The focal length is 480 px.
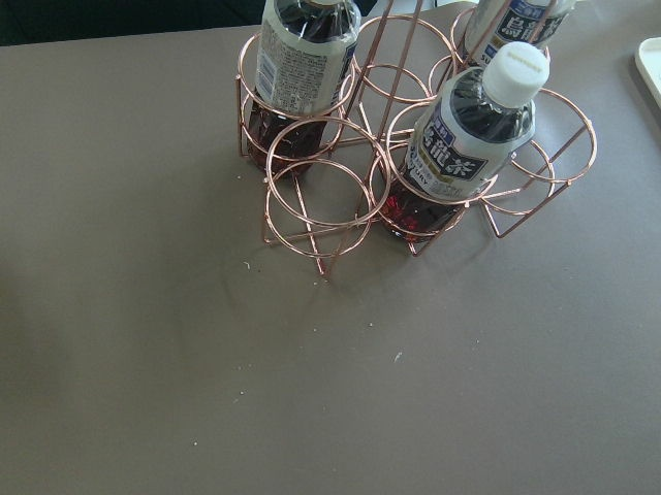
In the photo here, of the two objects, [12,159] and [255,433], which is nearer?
[255,433]

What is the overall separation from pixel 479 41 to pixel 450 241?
17.7 centimetres

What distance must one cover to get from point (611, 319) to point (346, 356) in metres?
0.258

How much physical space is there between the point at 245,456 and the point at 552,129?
0.451m

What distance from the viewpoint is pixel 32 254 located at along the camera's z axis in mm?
392

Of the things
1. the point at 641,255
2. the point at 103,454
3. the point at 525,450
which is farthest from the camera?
the point at 641,255

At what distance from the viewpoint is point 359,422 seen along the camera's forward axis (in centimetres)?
38.3

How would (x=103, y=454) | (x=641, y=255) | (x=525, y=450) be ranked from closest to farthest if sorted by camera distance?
(x=103, y=454) → (x=525, y=450) → (x=641, y=255)

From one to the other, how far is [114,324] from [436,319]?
26.9 centimetres

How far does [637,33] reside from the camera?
0.604 m

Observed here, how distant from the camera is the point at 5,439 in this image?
1.124 ft

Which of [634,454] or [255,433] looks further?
[634,454]

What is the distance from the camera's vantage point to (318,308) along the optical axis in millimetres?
412

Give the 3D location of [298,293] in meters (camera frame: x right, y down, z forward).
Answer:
(-0.028, 0.037, 0.414)

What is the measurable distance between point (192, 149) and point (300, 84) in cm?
17.3

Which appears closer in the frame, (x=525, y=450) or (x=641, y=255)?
(x=525, y=450)

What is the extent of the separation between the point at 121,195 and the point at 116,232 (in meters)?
0.035

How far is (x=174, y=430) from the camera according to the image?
361 millimetres

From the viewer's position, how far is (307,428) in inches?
14.75

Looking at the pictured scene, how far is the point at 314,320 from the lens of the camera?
408mm

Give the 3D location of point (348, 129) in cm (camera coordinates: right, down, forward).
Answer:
(1.8, -12.2, 48.4)

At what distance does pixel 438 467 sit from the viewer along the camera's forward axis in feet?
1.246

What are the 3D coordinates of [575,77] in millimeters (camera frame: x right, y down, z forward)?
(286, -202, 559)
